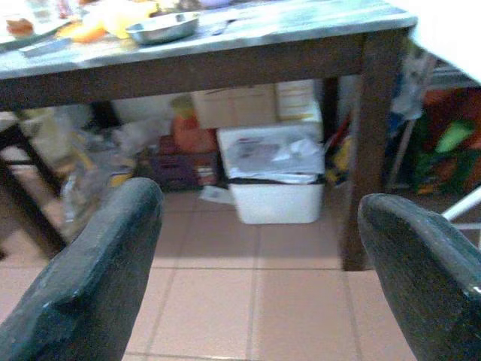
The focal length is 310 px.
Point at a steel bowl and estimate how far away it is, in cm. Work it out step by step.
Location: (161, 28)
Edge pixels: (130, 36), (197, 22)
Size in the image = sqrt((197 - 130)^2 + (36 - 22)^2) = 68 px
Real size: about 12.9 cm
Distance = focal length * real size / size in the image = 310 * 12.9 / 68 = 58.8 cm
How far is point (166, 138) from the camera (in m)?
1.28
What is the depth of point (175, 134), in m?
1.23
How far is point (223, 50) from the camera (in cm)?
55.3
